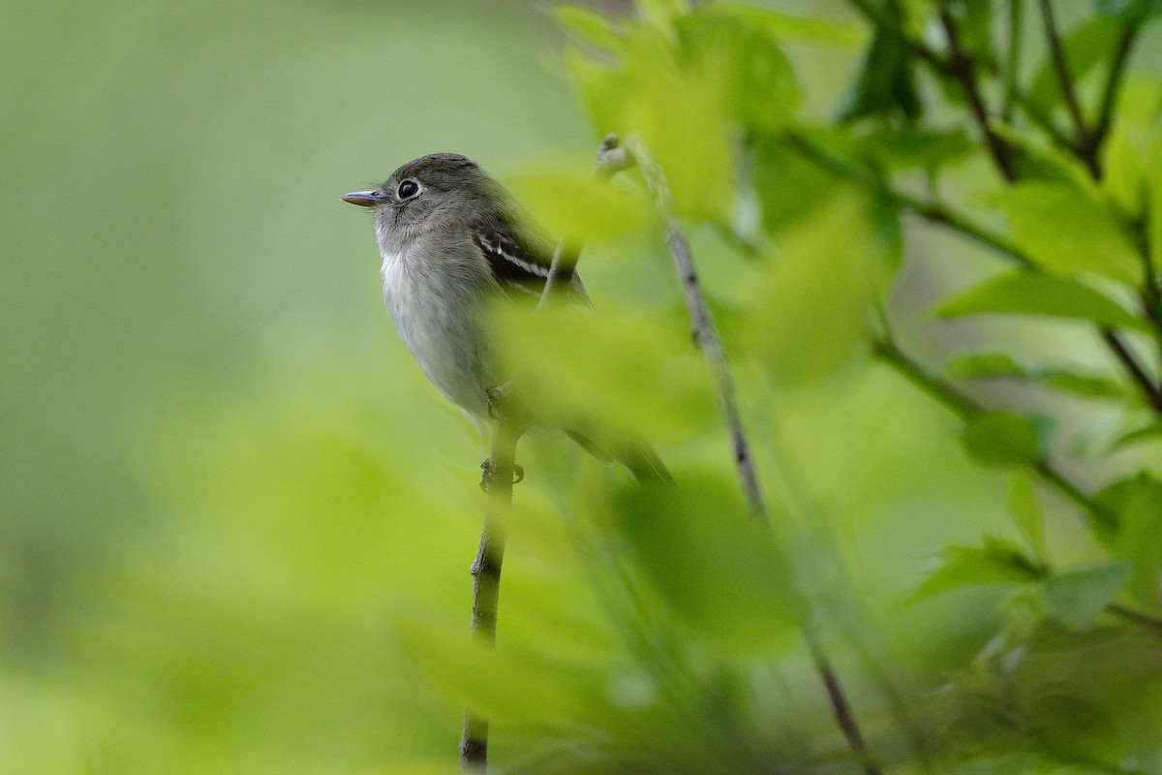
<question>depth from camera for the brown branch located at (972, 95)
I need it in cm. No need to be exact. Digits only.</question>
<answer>49</answer>
